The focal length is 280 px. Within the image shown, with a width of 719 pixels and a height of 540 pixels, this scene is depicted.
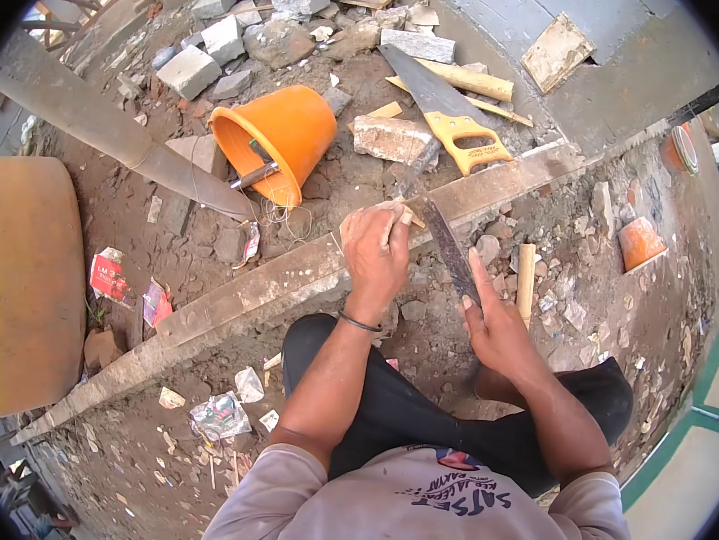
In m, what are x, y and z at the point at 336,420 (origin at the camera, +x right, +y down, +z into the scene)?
(-0.032, 0.203, 0.335)

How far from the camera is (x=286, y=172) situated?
41.5 cm

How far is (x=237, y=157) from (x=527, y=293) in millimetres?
864

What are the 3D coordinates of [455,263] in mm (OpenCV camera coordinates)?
(129, -10, 355)

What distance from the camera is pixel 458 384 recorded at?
72.6 centimetres

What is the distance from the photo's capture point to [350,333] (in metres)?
0.342

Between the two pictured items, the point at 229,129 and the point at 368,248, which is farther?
the point at 229,129

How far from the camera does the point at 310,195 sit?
1.969 feet

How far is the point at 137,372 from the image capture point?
0.420 m

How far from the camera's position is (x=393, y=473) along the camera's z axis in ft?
0.956

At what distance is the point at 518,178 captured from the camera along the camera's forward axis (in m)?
0.399

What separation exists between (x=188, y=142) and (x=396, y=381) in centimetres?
66.9

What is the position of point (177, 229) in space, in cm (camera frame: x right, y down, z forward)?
(-46.6, -10.6, 59.0)

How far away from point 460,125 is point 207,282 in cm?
66.2

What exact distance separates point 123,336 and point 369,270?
76.0cm

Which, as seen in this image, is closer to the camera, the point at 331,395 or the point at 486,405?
the point at 331,395

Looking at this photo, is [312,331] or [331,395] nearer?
[331,395]

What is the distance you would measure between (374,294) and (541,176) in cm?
37.3

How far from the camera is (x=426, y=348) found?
73.1 cm

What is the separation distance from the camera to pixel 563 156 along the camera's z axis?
397mm

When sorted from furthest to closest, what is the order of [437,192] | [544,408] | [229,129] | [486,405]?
[486,405] > [229,129] > [437,192] > [544,408]

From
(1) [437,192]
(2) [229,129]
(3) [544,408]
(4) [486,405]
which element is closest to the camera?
(3) [544,408]

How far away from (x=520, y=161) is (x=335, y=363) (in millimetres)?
450
